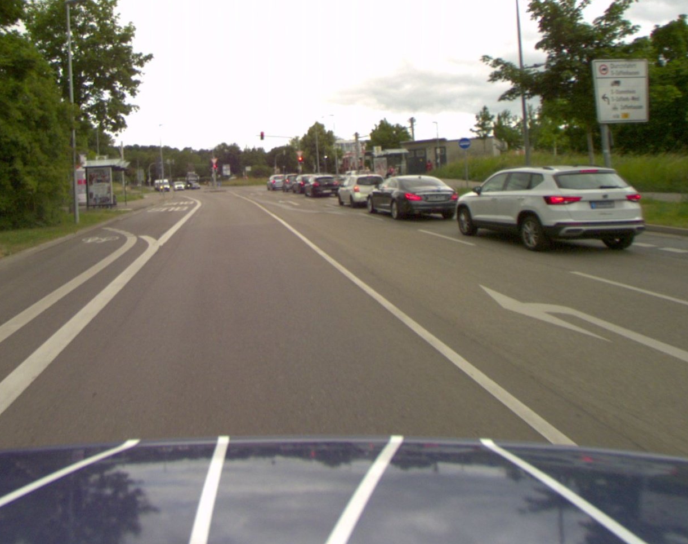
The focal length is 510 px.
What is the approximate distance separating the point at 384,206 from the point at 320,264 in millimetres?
9014

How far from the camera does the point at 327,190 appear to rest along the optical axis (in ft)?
106

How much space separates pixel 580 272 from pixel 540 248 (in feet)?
2.88

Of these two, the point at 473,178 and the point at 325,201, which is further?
the point at 473,178

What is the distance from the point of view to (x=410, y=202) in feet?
54.1

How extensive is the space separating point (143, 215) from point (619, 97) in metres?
18.7

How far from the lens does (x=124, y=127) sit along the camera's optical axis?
2128 cm

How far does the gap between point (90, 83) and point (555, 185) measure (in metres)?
22.4

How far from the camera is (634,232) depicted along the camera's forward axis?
986 cm

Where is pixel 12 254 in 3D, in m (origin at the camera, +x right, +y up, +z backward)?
(-6.97, 0.24, -9.66)

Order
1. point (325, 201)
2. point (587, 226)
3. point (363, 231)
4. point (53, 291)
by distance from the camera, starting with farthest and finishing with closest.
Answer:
point (325, 201), point (363, 231), point (587, 226), point (53, 291)

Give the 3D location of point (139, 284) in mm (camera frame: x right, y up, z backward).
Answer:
(-3271, -249, -7841)

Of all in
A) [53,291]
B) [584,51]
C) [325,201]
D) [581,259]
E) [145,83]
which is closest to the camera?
[53,291]

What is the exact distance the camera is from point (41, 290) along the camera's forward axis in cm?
733

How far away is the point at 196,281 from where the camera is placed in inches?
322

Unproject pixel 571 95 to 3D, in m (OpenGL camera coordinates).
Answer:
(6.70, 5.45, -16.92)

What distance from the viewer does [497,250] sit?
12039mm

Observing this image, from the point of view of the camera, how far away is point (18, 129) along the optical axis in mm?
13010

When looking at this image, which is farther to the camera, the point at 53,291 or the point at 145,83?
the point at 145,83

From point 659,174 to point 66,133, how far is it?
2281 cm

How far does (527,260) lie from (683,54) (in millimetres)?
31287

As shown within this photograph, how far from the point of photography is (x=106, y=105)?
20272 millimetres

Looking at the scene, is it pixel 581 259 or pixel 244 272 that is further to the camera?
pixel 581 259
